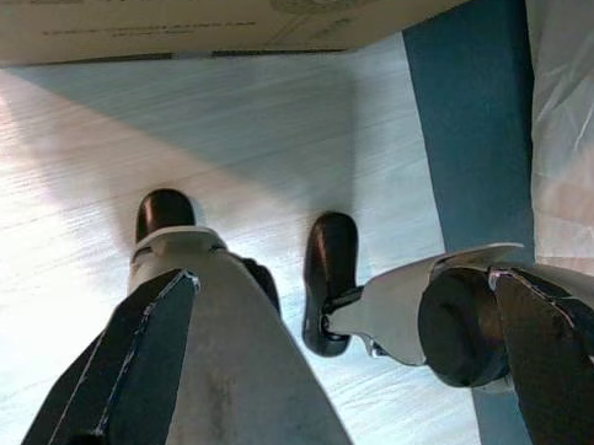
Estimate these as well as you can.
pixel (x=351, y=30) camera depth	489 millimeters.
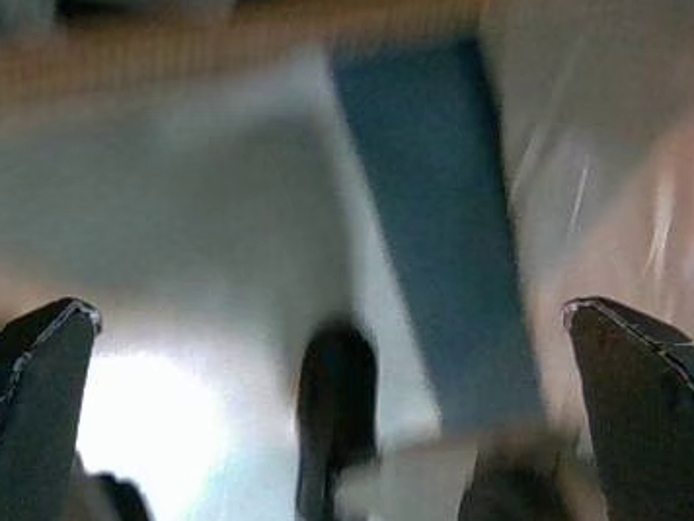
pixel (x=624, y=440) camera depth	99 millimeters.
